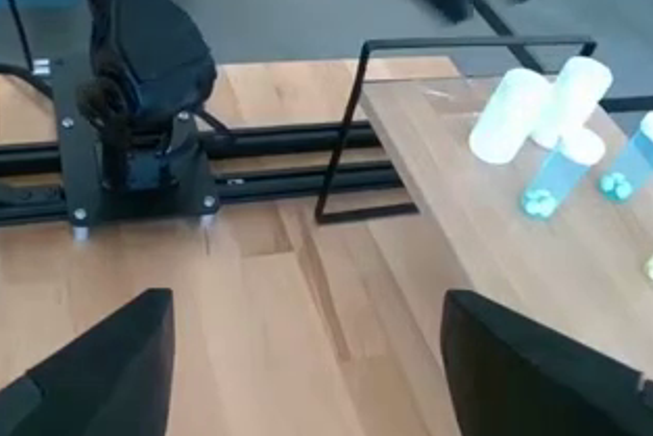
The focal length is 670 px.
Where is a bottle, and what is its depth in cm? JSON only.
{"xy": [520, 99], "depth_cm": 43.6}
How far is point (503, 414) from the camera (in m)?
0.083
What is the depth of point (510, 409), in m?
0.082
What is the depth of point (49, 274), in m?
0.525
